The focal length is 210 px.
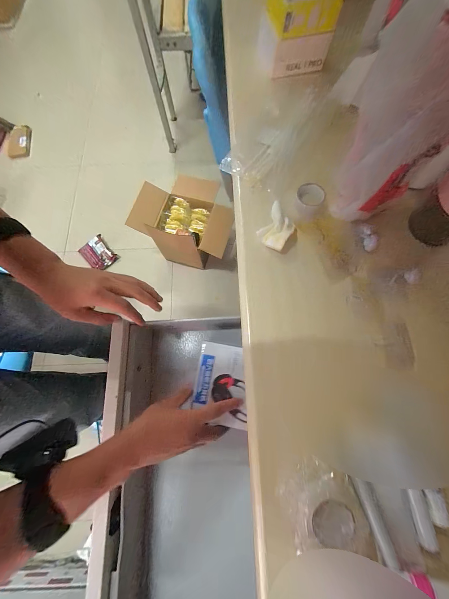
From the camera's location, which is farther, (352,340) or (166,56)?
(166,56)

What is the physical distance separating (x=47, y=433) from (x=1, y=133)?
6.667 ft

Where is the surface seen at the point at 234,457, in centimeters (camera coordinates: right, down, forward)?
(1.8, 29.1, 39.1)

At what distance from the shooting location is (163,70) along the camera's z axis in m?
1.163

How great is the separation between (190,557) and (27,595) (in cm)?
82.4

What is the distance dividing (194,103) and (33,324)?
1545 millimetres

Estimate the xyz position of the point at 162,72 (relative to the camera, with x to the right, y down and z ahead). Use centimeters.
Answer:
(-34.0, -124.0, 115.9)

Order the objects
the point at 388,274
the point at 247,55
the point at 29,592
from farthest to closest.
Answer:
the point at 29,592
the point at 247,55
the point at 388,274

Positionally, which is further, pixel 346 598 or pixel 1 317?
pixel 1 317

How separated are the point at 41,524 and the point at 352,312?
40.8 centimetres

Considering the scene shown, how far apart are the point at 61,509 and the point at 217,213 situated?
44.18 inches

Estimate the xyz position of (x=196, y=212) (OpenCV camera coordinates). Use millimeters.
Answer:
(-131, -407, 990)

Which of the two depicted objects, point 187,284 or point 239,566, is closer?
point 239,566

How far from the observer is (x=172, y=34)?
1.017m

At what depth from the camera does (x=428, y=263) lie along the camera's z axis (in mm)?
315

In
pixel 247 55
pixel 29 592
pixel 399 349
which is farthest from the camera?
pixel 29 592

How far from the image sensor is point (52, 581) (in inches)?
28.54

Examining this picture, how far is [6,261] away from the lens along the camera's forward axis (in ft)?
0.865

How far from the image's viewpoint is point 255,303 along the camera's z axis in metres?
0.313

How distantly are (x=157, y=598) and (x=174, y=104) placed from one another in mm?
2070

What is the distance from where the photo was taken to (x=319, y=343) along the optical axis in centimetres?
29.2

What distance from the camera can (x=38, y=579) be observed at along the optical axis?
741 mm

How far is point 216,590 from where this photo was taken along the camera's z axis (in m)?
0.358
